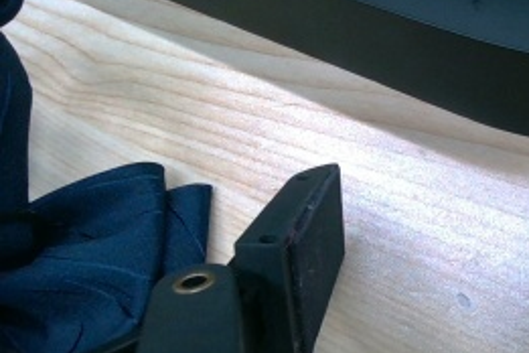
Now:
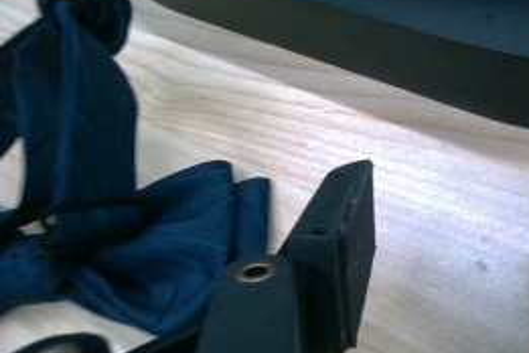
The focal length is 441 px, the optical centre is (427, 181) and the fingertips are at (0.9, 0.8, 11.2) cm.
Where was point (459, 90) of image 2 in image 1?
[443, 86]
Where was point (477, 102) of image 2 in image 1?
[463, 101]
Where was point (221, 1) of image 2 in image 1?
out of view
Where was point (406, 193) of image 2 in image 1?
[376, 208]
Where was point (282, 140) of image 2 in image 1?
[229, 138]
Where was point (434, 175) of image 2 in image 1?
[410, 186]
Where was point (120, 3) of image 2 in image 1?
out of view
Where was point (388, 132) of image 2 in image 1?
[356, 133]
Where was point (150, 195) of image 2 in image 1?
[53, 206]
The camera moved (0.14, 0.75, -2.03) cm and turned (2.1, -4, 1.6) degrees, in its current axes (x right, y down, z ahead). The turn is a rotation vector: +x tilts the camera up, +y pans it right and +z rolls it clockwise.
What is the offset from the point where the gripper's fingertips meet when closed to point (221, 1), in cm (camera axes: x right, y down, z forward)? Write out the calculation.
Same point in image 1: out of view, so can't triangulate
Depth by eye ≈ 16.2 cm
Right of the camera = (x - centre x) · depth / focal length = (221 - 427) · 16.2 / 441 = -7.6 cm
Down from the camera = (y - centre y) · depth / focal length = (1 - 181) · 16.2 / 441 = -6.6 cm
Offset = (right, down, depth) - fingertips = (-7.6, -6.6, 16.2) - (0.9, 0.8, 11.2) = (-8.5, -7.4, 5.0) cm
If I closed now, would that point be between the fingertips? no
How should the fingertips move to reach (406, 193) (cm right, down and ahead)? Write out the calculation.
Same point in image 1: (376, 208)
Lens distortion: small
Corrected for the turn = (376, 208) rotated by (-2.1, 4, -1.6) degrees = (408, 225)
Shift in y = 225 - 193 = 32 px
Pixels from centre = 225 - 181 = 44 px
Depth = (focal length · move down - pixels from centre · move ahead) / shift = (441 · 0.75 - 44 · (-2.03)) / 32 = (330.75 - (-89.32)) / 32 = 420.07 / 32 = 13.1 cm
Right of the camera = (x - centre x) · depth / focal length = (406 - 427) · 13.1 / 441 = -0.6 cm
Down from the camera = (y - centre y) · depth / focal length = (193 - 181) · 13.1 / 441 = 0.4 cm
Offset = (right, down, depth) - fingertips = (-0.6, 0.4, 13.1) - (0.9, 0.8, 11.2) = (-1.5, -0.4, 1.9) cm
If I closed now, would that point be between the fingertips? no
